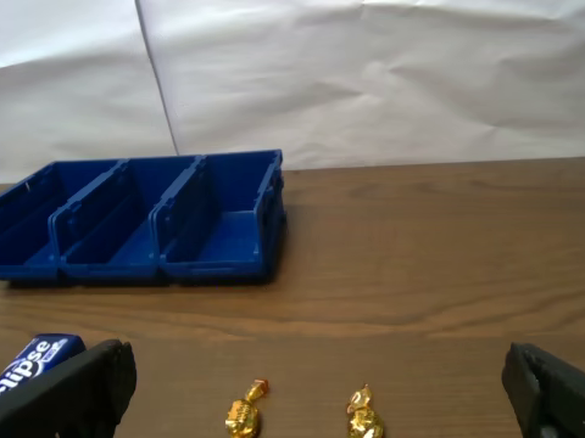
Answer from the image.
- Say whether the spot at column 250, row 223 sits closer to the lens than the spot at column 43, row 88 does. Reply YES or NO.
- YES
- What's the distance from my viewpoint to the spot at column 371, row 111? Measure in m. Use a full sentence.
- The camera sees the spot at column 371, row 111 at a depth of 0.542 meters.
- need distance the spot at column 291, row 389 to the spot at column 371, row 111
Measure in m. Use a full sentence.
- From the spot at column 291, row 389 to the spot at column 371, row 111 it is 0.390 meters.
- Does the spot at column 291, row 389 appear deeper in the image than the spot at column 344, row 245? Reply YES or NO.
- NO
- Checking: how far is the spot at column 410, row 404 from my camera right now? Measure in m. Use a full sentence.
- The depth at the spot at column 410, row 404 is 0.262 meters.
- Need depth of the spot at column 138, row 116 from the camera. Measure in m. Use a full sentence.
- The spot at column 138, row 116 is at a depth of 0.594 meters.
